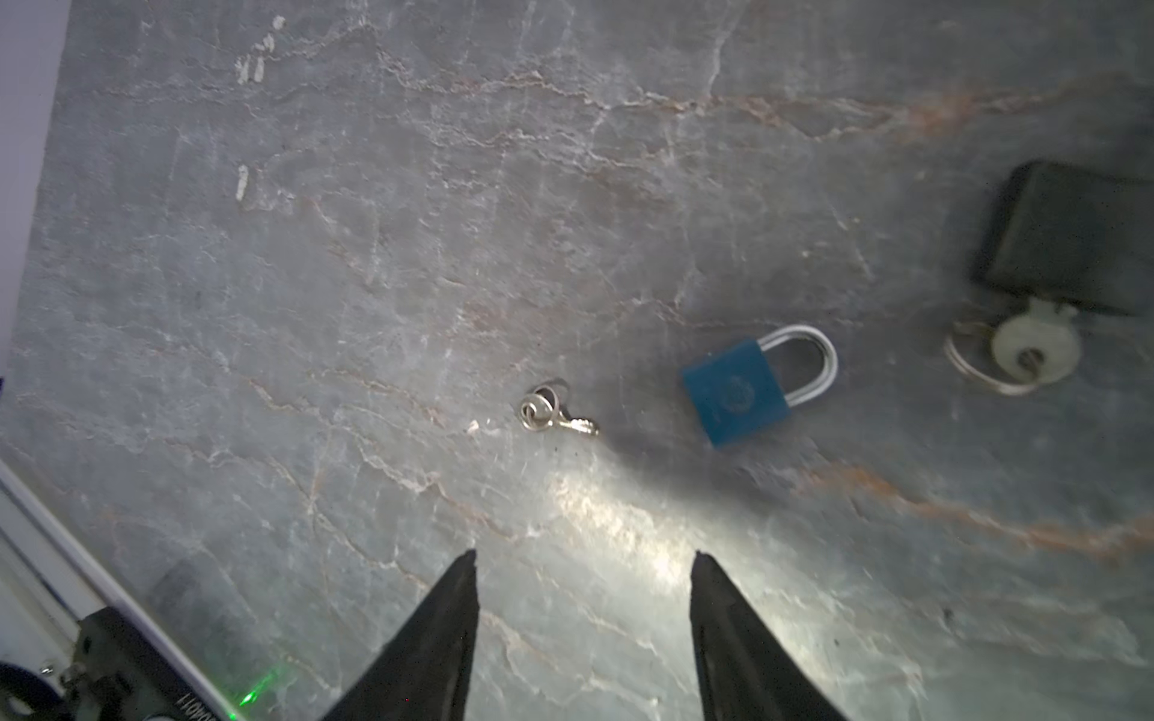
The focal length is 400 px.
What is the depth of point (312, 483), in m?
0.187
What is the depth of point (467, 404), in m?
0.161
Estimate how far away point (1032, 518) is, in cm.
10.9
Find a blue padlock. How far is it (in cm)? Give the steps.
Position in the image: (731, 384)
Endpoints: (697, 409), (834, 348)
Span in the image = √((834 − 697)² + (409 − 348)²) = 150 px
True span ≈ 4.3 cm
Depth = focal length × true span / span in the image = 400 × 4.3 / 150 = 11.5 cm
